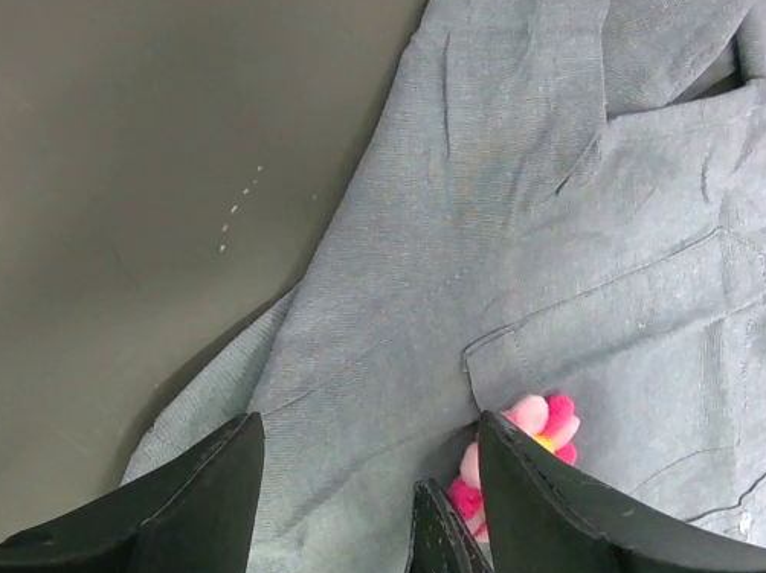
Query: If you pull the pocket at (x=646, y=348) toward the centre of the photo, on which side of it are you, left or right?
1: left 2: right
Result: 1
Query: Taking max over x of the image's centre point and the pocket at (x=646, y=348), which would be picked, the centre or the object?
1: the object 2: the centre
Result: 1
